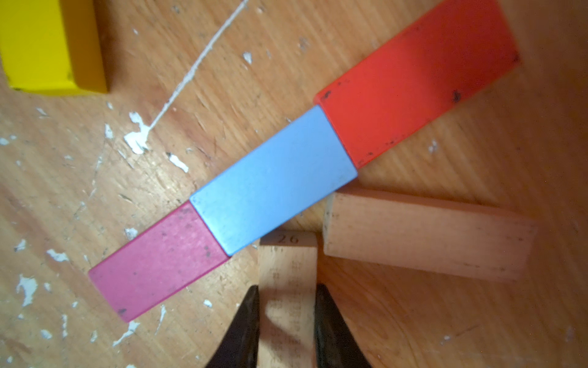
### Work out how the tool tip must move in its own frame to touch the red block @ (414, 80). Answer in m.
The TCP reaches the red block @ (414, 80) after a tool-frame translation of 0.042 m to the right, 0.085 m up and 0.014 m forward.

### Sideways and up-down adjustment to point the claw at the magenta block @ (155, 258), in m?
0.057 m to the left and 0.020 m up in the gripper frame.

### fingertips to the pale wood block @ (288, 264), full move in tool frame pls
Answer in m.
Move 0.000 m to the left, 0.022 m up and 0.002 m back.

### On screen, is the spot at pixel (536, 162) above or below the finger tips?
In the image, the spot at pixel (536, 162) is above the finger tips.

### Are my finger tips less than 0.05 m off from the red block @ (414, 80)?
No

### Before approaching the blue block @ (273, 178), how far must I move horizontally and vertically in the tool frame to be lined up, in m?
In the end effector's frame, pointing the fingers straight at the blue block @ (273, 178) calls for a shift of 0.006 m to the left and 0.053 m up.

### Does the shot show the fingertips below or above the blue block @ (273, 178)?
The fingertips appear below the blue block @ (273, 178) in the shot.

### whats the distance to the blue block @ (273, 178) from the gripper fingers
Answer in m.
Close to 0.054 m.

